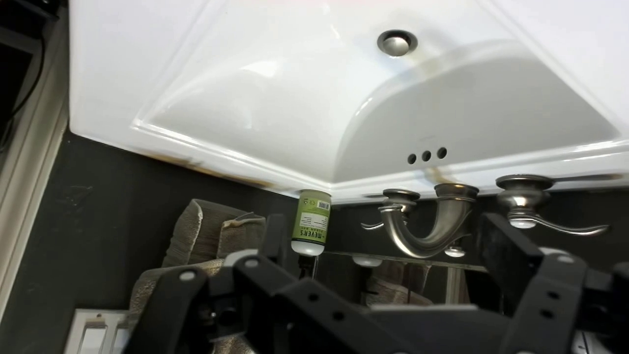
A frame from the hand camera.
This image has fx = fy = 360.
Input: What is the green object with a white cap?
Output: A bottle
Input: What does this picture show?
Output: A black gripper in front of a white bathroom sink, with a metal faucet, a green bottle and some folded towels nearby.
Input: More than 800 mm between the camera and the spout at pixel 423,249?
Output: No
Input: Estimate how far from the lens the point at 548,316 is. [millimetres] Just the number.
Output: 84
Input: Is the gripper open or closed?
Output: Open
Input: If I'm looking through this camera, how far away is the handle at pixel 570,229 in millimetres? Just the number.
Output: 422
Input: Roughly how far is the spout at pixel 423,249 from the handle at pixel 570,229 in the actual scene in millimetres? Just the number.
Output: 168
